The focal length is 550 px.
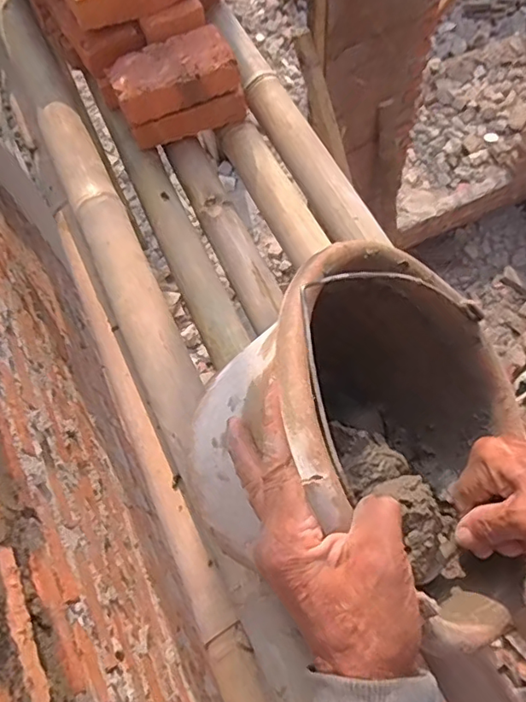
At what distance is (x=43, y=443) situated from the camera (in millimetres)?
750

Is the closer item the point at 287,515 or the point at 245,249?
the point at 287,515

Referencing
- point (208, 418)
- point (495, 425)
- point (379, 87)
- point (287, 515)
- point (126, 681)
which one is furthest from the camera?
point (379, 87)

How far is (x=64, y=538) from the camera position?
679mm

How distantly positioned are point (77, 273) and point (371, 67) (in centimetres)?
115.2

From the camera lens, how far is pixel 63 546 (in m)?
0.663

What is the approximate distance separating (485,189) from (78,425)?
7.062 ft

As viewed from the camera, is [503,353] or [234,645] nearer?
[234,645]

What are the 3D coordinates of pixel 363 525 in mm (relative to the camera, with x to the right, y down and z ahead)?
(52, 91, 285)

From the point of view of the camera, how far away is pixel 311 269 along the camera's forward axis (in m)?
0.344

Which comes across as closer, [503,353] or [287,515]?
[287,515]

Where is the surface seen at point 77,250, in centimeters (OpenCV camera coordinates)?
(-24.6, -13.3, 72.3)

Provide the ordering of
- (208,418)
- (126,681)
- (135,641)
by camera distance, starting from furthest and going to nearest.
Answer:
(135,641), (126,681), (208,418)

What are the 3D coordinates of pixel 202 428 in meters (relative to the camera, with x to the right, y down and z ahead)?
(-0.046, 0.060, 0.421)

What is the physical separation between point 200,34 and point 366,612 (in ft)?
2.190

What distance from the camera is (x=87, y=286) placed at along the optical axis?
699 millimetres

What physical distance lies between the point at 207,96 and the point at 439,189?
7.340 feet

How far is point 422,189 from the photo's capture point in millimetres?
2663

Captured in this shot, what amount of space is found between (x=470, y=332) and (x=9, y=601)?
46.8 centimetres

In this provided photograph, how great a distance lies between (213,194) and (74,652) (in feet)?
1.786

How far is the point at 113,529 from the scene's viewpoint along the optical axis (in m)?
0.875

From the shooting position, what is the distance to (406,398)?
49.8 centimetres

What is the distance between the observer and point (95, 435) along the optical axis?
3.317ft
